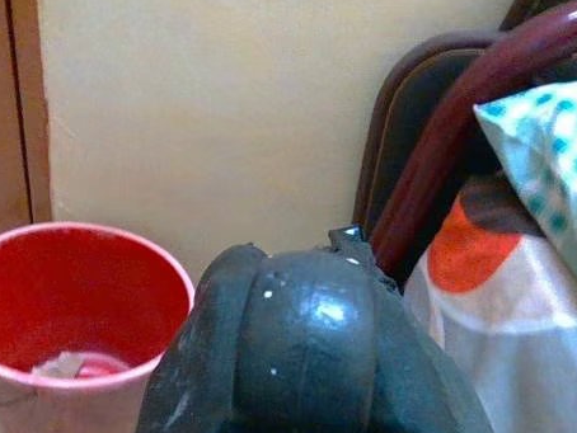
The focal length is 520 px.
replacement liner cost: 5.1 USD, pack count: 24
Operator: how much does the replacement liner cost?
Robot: The replacement liner costs 5.1 USD.
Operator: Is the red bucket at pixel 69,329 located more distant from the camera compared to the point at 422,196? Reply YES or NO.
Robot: YES
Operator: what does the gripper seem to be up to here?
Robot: maybe dropping trash in a bin
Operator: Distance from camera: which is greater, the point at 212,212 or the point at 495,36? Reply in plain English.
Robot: The point at 212,212 sits farther back.
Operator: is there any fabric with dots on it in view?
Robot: yes, at the right
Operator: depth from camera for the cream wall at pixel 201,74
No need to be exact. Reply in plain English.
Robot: Its depth is about 0.62 metres.
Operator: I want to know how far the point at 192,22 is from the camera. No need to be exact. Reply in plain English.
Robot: Roughly 0.58 metres from the viewpoint.
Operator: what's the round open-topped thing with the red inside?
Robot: a bucket or bin
